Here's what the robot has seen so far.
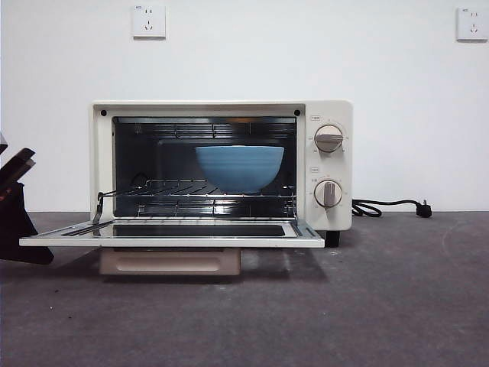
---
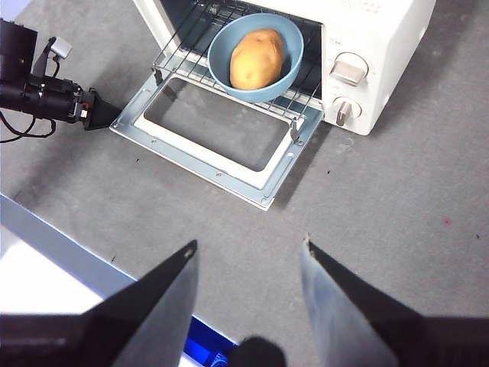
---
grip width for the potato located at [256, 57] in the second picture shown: 6 cm.
